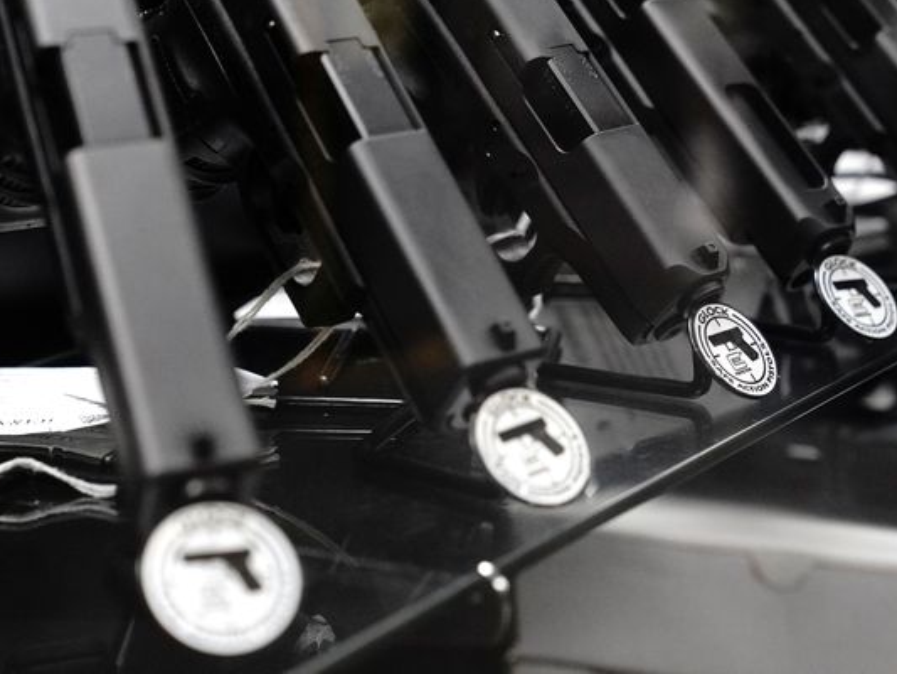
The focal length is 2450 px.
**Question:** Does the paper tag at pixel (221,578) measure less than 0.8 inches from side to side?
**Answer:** no

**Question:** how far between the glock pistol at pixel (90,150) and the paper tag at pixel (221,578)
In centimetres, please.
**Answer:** roughly 10.0 centimetres

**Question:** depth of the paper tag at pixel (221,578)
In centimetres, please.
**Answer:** roughly 51.0 centimetres

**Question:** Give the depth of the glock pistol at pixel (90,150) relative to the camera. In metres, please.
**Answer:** roughly 0.537 metres

